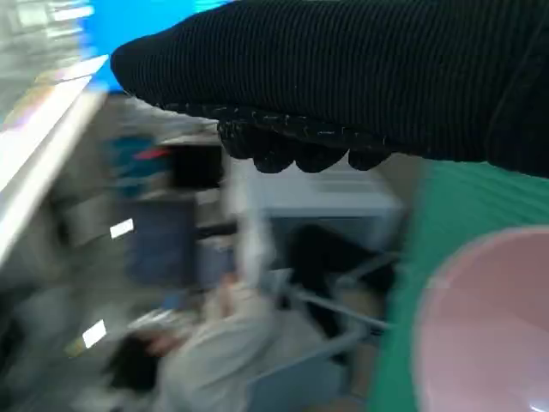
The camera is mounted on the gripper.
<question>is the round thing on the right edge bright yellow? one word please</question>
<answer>pink</answer>
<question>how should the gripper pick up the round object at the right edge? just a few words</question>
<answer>gently, by its rim</answer>
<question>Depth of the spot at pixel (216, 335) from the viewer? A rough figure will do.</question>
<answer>101 cm</answer>
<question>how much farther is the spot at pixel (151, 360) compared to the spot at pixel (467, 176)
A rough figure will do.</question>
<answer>76 cm</answer>
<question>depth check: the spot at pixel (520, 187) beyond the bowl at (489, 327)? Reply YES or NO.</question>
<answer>YES</answer>
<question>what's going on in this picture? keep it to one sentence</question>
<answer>a black ribbed glove or gripper covering reaches in from the upper right over a blurry, tilted view of a cluttered room, with a person in a light top on a chair and a smooth round object on a green surface.</answer>
